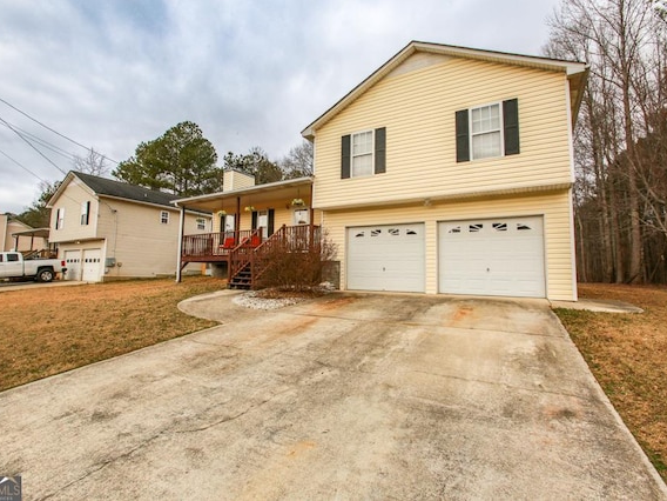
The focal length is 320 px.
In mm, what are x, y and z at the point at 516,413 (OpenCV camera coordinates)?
(1660, 1483, 2939)

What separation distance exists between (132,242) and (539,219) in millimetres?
20755

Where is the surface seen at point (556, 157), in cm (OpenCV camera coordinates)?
(557, -235, 811)

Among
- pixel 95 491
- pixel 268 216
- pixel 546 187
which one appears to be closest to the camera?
pixel 95 491

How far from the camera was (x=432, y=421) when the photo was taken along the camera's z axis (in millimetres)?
2811

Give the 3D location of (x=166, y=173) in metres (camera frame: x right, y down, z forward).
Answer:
(-15.12, -6.95, 27.86)

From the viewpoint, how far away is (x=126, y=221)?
61.9ft

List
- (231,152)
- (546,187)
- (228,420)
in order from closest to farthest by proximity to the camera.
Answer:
(228,420) → (546,187) → (231,152)

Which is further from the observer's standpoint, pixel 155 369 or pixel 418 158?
pixel 418 158

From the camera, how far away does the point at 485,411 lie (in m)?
3.00

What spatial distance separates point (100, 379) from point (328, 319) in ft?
12.8

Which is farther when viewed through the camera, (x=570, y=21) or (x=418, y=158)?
(x=570, y=21)

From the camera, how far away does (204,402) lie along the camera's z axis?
10.5 feet

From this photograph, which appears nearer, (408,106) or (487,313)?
(487,313)

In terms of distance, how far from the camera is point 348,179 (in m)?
10.8

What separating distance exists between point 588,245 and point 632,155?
1170 centimetres

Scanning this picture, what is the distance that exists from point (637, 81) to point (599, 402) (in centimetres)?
1678

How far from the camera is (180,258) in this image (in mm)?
15136

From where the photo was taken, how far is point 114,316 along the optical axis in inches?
280

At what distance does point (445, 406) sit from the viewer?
3.08 m

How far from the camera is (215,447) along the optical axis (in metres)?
2.45

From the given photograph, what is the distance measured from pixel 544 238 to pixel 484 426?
7.37 metres

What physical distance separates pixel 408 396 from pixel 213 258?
12.4 meters
